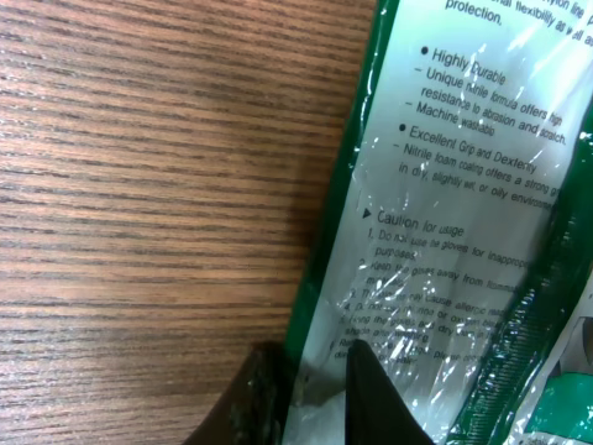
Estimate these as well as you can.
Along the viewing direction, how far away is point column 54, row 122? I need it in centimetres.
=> 7.8
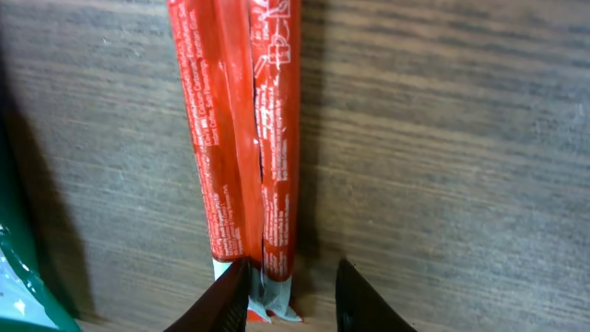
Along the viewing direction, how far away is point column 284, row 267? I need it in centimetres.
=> 9.1
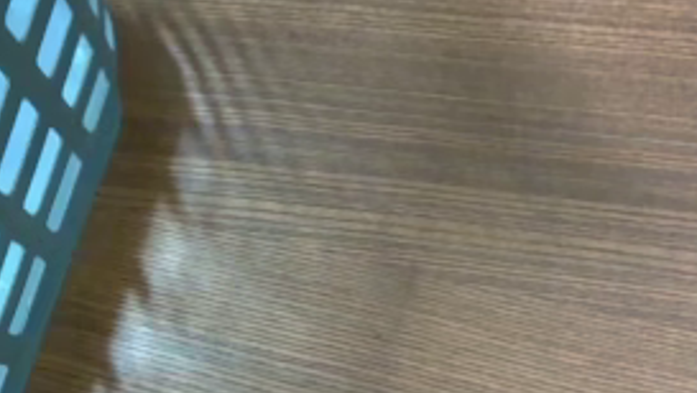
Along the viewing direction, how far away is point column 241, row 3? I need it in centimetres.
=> 34.8
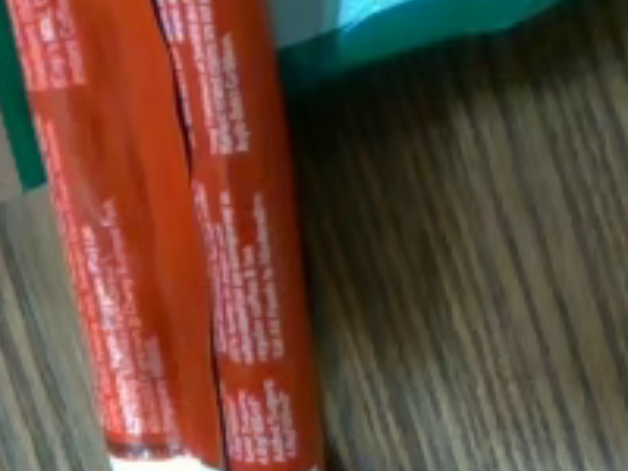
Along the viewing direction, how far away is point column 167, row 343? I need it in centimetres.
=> 10.1
